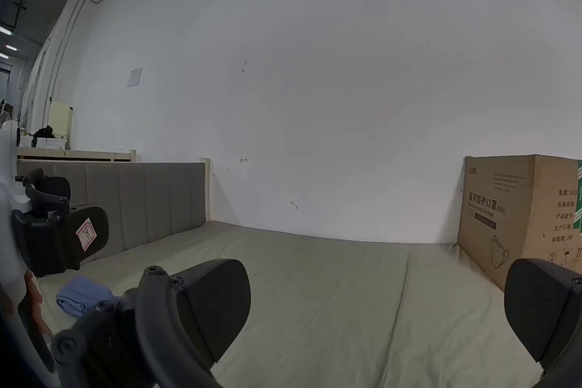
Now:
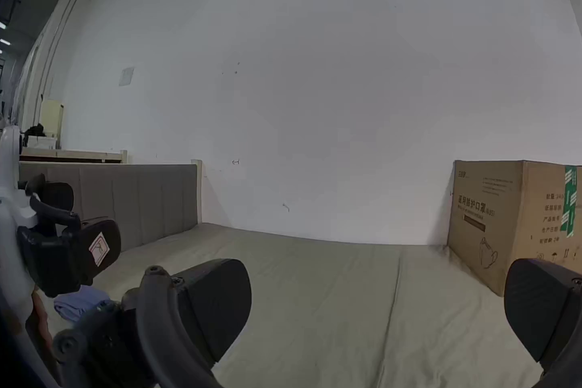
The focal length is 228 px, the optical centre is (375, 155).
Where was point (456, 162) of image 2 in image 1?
[466, 158]
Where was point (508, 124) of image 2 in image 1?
[519, 119]
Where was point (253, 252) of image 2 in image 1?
[260, 251]
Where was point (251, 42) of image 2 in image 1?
[257, 40]
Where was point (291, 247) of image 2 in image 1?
[298, 245]
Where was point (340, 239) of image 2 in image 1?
[348, 238]
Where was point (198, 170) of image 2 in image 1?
[206, 168]
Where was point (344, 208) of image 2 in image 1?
[353, 206]
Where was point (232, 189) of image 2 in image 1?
[239, 187]
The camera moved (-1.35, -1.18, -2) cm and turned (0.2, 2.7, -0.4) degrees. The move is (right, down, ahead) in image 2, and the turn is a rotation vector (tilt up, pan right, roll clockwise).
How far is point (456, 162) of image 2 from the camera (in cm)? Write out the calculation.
Same point in image 1: (466, 158)
Lens distortion: small
Corrected for the turn = (466, 158) rotated by (-0.2, -2.7, 0.4) degrees = (454, 159)
Parallax in y = 159 − 162 = -3 px, too small to triangulate
Estimated depth ≈ 125.7 cm
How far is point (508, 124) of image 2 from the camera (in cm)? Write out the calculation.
Same point in image 1: (519, 119)
Lens distortion: too large to triangulate
Estimated depth ≈ 128.9 cm
